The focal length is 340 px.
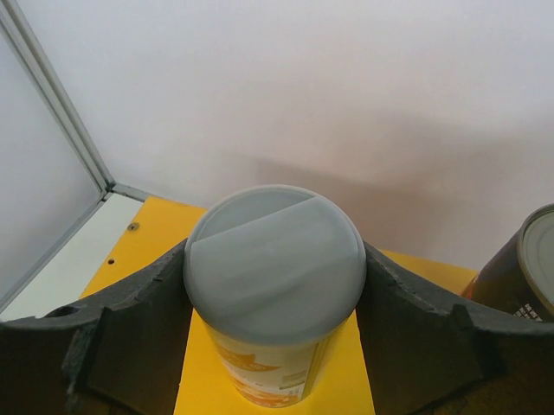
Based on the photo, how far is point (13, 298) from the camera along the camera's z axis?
0.618m

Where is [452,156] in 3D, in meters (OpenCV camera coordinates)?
(0.219, -0.064, 0.426)

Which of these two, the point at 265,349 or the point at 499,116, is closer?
the point at 265,349

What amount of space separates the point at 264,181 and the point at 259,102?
161 mm

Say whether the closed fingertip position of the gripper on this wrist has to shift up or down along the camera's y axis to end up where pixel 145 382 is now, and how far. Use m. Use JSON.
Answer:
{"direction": "down", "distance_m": 0.028}

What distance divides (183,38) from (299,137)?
20.4cm

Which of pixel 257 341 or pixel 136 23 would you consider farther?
pixel 136 23

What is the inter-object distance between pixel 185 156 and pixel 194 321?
45.6 centimetres

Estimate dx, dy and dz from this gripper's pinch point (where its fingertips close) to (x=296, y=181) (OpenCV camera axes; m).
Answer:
(0.030, -0.061, 0.419)

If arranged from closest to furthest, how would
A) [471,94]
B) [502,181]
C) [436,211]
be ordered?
[471,94]
[502,181]
[436,211]

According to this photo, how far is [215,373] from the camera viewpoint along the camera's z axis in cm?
20.8

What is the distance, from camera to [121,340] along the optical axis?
73mm

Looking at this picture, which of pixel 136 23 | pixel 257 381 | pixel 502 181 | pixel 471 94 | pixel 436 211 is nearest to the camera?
pixel 257 381

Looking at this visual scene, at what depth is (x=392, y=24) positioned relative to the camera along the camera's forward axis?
340mm

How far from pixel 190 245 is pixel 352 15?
32.7cm

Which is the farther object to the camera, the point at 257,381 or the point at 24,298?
the point at 24,298

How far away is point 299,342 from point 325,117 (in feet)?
1.277

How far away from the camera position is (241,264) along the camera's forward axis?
11.5cm

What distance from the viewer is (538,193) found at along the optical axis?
419mm

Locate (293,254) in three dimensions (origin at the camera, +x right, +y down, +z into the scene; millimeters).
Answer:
(5, 16, 117)

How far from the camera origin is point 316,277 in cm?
11.2

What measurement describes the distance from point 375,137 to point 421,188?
0.344 feet

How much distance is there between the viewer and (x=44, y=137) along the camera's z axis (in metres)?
0.640

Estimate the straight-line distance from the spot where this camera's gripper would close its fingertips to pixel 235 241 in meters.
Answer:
0.033

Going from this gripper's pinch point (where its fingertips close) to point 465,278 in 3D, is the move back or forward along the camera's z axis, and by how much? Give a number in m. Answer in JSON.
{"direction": "forward", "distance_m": 0.098}

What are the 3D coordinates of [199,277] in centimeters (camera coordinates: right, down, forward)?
(-2.7, 2.3, 11.4)

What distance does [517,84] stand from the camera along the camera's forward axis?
33.8cm
